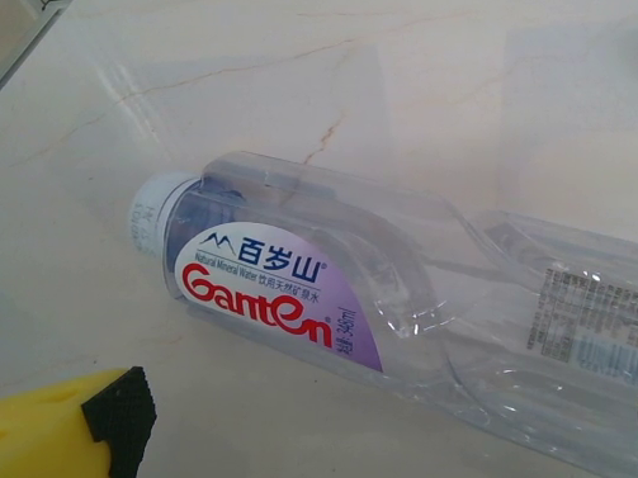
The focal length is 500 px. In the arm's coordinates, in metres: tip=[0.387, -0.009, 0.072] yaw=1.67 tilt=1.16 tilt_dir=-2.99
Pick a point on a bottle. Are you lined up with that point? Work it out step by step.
Bottle: at (523, 325)
Going straight down, the gripper lands at: (415, 469)
Error right in the picture ≈ 0.036 m
Error up in the picture ≈ 0.041 m
Picture right, in the arm's axes = (cos(yaw), sin(yaw)) = (cos(1.67), sin(1.67)) = (-0.099, 0.995)
Picture up, in the arm's axes = (-sin(yaw), cos(yaw)) = (-0.995, -0.099)
Move = error right · picture right + error up · picture up = 0.036 · (-0.099, 0.995) + 0.041 · (-0.995, -0.099) = (-0.044, 0.032) m
Target = tip + move = (0.387, -0.009) + (-0.044, 0.032) = (0.343, 0.023) m
Distance to move = √((-0.044)² + 0.032²) = 0.054 m
Lined up (within 0.02 m)? 0.054 ≥ 0.02, so no
